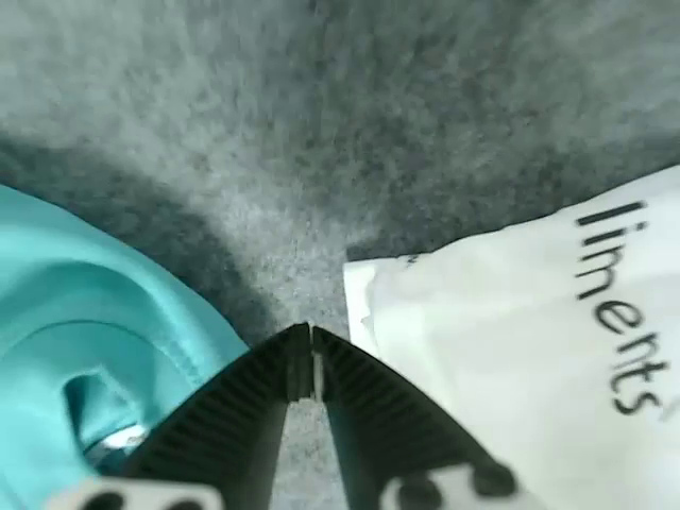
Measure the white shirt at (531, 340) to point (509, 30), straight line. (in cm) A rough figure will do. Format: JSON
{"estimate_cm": 10}
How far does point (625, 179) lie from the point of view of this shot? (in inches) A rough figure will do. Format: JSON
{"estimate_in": 6}
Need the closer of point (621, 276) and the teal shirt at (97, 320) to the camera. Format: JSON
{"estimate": "teal shirt at (97, 320)"}
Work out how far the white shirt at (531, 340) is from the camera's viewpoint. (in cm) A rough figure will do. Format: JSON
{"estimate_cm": 17}
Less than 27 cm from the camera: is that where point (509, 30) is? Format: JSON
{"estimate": true}
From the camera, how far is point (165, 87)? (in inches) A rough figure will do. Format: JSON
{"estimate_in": 5}
